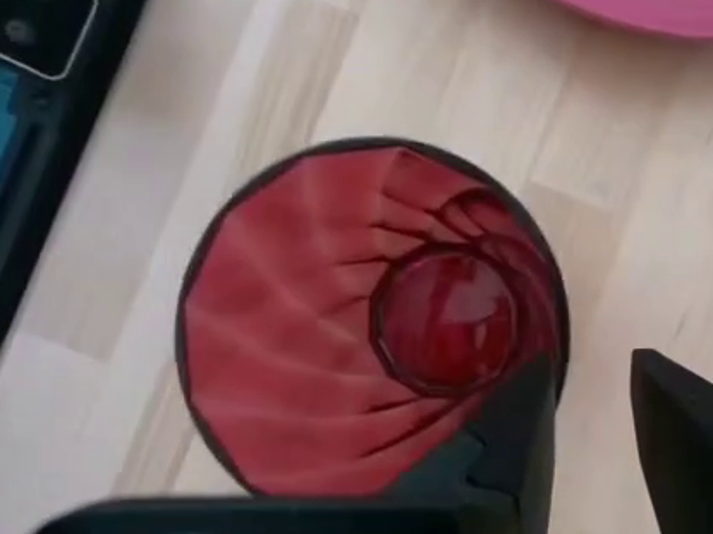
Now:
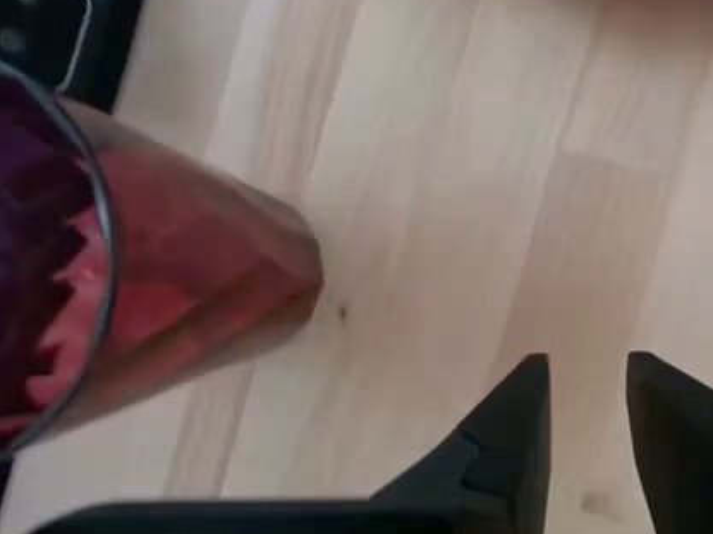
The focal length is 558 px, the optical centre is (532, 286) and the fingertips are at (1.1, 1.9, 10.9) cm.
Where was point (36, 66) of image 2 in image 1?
[38, 58]
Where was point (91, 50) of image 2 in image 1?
[93, 44]
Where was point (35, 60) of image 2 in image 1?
[37, 50]
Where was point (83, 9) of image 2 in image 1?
[89, 4]
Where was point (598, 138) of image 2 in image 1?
[563, 174]
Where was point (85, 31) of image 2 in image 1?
[88, 26]
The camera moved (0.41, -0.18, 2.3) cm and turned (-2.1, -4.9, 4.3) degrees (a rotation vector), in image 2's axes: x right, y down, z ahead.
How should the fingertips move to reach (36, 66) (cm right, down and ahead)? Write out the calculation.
Match in image 1: (38, 58)
Lens distortion: small
Corrected for the turn = (38, 58) rotated by (2.1, 4.9, -4.3) degrees = (96, 85)
Shift in x = 96 - 36 = 60 px
Pixels from centre = 96 - 532 = -436 px
Depth = (focal length * move right - pixels from centre * move ahead) / shift = (558 * 0.41 - (-436) * 2.3) / 60 = (228.78 - (-1002.8)) / 60 = 1231.58 / 60 = 20.5 cm
Right of the camera ~ -18.4 cm
Down from the camera ~ -8.2 cm
From the fingertips = (right, down, depth) - fingertips = (-18.4, -8.2, 20.5) - (1.1, 1.9, 10.9) = (-19.5, -10.1, 9.6) cm
Between the fingers? no
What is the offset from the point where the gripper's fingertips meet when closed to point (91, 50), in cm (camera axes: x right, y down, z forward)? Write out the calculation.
Match in image 1: (93, 44)
Lens distortion: small
Corrected for the turn = (93, 44) rotated by (2.1, 4.9, -4.3) degrees = (143, 66)
Shift in x = 143 - 91 = 52 px
Pixels from centre = 143 - 532 = -389 px
Depth = (focal length * move right - pixels from centre * move ahead) / shift = (558 * 0.41 - (-389) * 2.3) / 52 = (228.78 - (-894.7)) / 52 = 1123.48 / 52 = 21.6 cm
Right of the camera ~ -17.3 cm
Down from the camera ~ -9.2 cm
From the fingertips = (right, down, depth) - fingertips = (-17.3, -9.2, 21.6) - (1.1, 1.9, 10.9) = (-18.4, -11.1, 10.7) cm
Between the fingers? no
